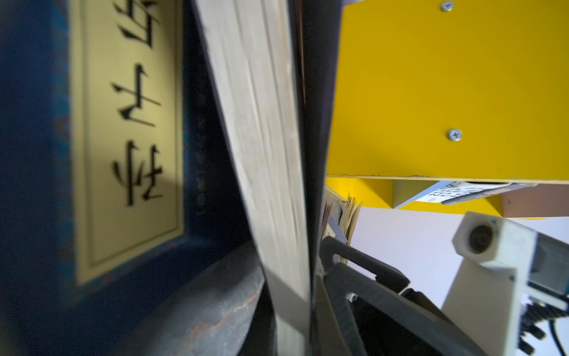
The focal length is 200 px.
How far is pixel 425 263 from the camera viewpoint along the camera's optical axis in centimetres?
63.1

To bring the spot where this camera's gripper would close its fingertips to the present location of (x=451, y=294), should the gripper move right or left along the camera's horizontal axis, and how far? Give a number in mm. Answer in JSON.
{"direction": "right", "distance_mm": 119}

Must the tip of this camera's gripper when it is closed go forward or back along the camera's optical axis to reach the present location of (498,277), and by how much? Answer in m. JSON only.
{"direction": "forward", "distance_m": 0.030}

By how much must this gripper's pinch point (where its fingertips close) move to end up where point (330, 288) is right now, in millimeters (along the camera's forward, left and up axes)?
(19, -25, -9)

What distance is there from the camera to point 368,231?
70.3 cm

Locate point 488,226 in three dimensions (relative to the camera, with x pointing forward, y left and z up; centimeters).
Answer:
(13.7, -13.8, -3.3)

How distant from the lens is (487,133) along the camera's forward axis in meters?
0.17

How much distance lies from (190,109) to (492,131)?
0.769 ft

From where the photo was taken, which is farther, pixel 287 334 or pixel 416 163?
pixel 416 163

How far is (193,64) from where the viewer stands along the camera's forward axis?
6.5cm

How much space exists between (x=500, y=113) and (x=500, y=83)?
2.7cm

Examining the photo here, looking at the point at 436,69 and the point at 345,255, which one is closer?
the point at 345,255

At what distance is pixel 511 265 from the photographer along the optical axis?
121 mm

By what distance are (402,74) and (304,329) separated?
23.3 cm

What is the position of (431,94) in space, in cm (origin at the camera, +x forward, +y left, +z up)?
(19.5, -14.1, 7.3)

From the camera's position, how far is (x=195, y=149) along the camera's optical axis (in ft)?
0.22

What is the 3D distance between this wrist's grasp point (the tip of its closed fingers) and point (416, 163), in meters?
0.17

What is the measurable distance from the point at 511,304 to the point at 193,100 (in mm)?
190

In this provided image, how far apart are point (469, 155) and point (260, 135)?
0.21 metres

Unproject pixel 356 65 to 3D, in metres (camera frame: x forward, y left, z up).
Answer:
(0.230, -0.079, 0.118)

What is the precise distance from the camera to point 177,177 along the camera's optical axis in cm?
6.2

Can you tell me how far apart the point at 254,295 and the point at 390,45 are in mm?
261

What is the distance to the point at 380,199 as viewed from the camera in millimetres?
640

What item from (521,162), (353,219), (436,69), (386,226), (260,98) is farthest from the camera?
(386,226)

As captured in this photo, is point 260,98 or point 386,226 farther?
point 386,226

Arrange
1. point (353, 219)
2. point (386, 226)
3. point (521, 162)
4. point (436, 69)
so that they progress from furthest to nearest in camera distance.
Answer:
point (386, 226) > point (353, 219) > point (436, 69) > point (521, 162)

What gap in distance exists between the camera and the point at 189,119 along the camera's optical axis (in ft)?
0.21
